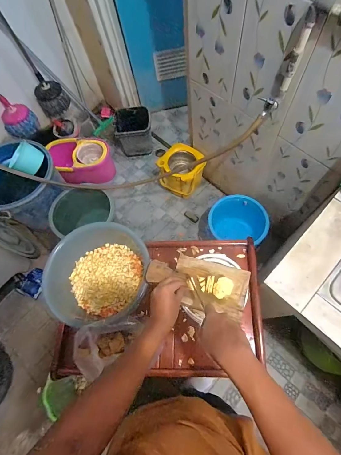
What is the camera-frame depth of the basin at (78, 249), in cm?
74.3
